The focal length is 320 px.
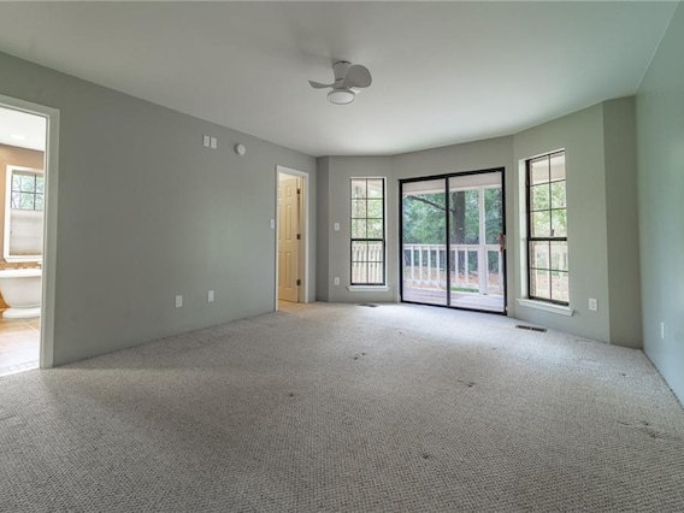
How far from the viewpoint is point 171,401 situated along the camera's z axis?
1996mm

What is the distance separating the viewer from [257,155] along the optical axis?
14.3 ft

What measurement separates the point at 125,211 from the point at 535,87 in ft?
13.2

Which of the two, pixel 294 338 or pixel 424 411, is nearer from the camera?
pixel 424 411

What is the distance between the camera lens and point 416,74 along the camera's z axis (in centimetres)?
273

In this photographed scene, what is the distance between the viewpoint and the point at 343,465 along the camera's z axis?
1.45 m

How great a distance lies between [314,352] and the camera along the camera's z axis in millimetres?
2963

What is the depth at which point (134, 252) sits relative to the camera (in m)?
3.05

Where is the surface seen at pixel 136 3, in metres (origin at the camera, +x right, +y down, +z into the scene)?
(-1.22, -1.50, 1.83)

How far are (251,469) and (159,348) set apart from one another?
208 centimetres

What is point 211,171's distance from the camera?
3767 millimetres

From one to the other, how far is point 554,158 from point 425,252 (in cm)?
250

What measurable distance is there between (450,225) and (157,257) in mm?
4133

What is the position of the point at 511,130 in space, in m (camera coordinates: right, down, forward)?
(2.17, -1.62, 4.24)

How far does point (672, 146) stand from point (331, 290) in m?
4.20

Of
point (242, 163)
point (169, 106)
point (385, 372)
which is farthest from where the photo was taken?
point (242, 163)

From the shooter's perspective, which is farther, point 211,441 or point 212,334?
point 212,334

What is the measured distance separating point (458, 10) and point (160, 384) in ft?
10.3

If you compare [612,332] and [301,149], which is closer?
[612,332]

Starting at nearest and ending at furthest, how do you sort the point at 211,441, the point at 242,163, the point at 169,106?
the point at 211,441, the point at 169,106, the point at 242,163

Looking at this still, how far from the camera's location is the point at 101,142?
279 centimetres

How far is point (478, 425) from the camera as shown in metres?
1.82

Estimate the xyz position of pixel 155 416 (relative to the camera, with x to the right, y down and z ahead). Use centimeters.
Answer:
(-110, 94, 182)
